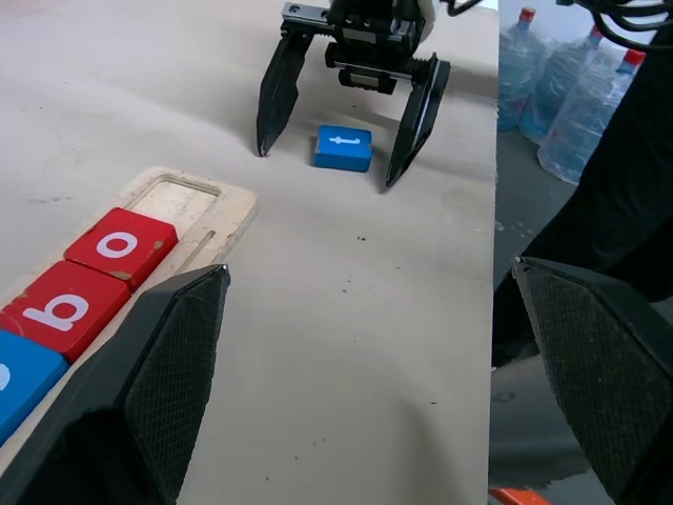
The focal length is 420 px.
Input: Which of the image's two halves, right or left, should you print if you want the block located at 127,244 in the print?
Output: left
Input: The block located at 127,244 is not as close as the blue tile located at 344,147 to which side edge of the photo, left or right?
Output: right
